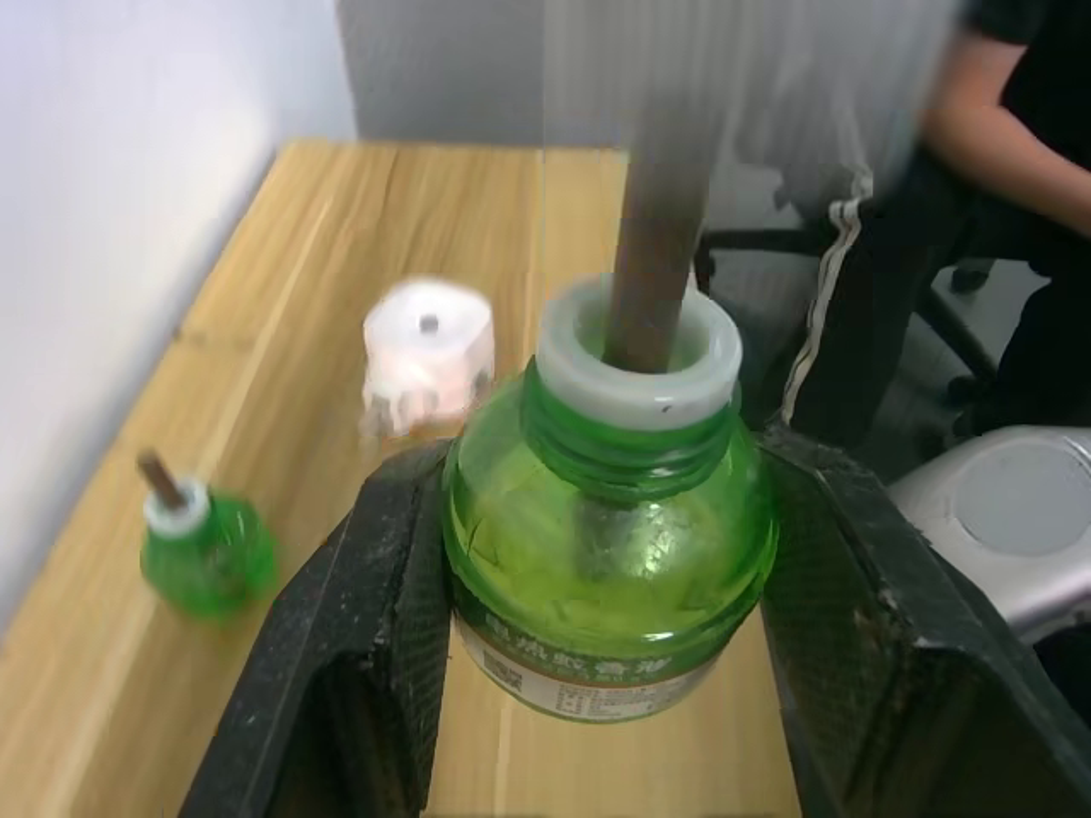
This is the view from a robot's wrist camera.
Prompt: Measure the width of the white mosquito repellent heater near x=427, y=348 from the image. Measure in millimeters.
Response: I'd say 59 millimeters.

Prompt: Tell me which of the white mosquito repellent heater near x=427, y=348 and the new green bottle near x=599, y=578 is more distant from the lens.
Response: The white mosquito repellent heater lies farther out.

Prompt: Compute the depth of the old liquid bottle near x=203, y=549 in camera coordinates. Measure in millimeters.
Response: 248 millimeters.

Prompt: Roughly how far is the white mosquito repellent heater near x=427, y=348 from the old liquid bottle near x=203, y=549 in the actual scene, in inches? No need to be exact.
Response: Around 5 inches, point to point.

